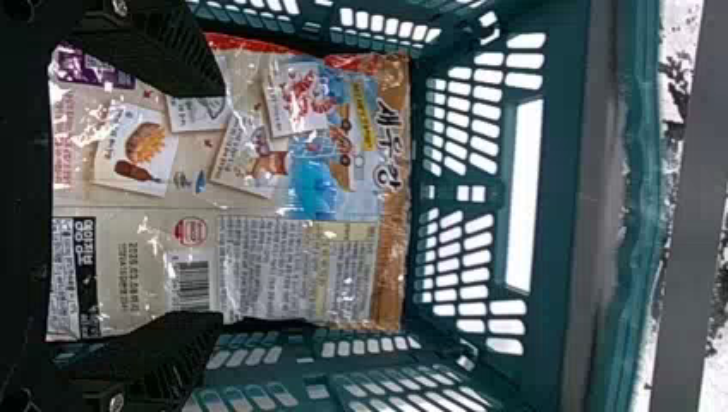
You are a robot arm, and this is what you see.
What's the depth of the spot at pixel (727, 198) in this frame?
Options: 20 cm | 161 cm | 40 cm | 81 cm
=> 161 cm
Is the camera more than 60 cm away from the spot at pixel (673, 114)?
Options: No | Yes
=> Yes
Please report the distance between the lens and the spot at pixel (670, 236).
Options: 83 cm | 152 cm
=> 152 cm
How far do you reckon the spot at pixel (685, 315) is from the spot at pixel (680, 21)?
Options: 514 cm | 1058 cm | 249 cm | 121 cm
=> 121 cm
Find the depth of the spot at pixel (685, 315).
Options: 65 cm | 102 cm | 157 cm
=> 157 cm
